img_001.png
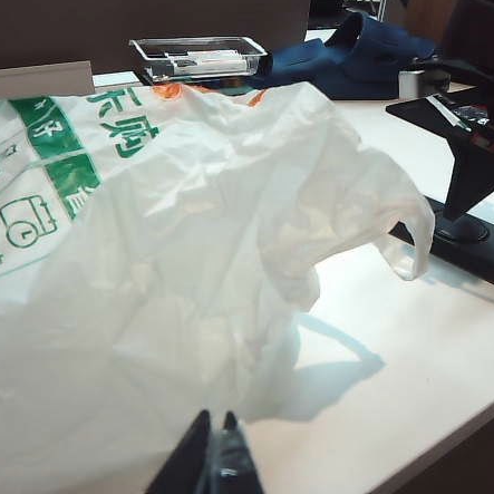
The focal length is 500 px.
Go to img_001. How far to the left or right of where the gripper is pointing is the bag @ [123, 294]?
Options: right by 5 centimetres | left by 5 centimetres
left by 5 centimetres
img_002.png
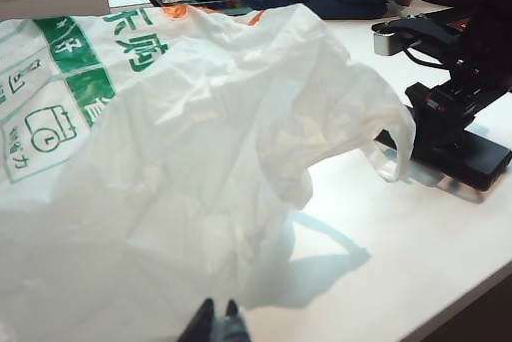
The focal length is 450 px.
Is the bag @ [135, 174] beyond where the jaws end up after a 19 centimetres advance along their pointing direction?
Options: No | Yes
No
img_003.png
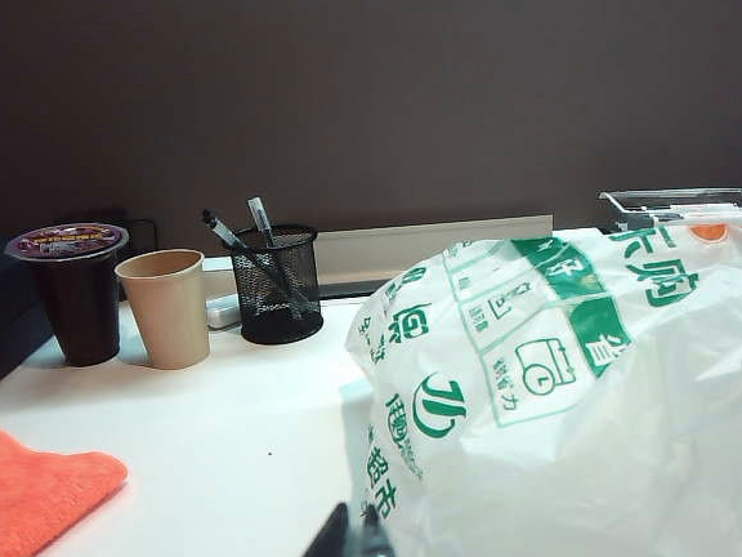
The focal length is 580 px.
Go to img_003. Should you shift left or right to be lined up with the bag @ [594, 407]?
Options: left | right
right
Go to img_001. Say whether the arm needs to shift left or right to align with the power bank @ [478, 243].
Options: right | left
right
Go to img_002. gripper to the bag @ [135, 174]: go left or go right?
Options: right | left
left
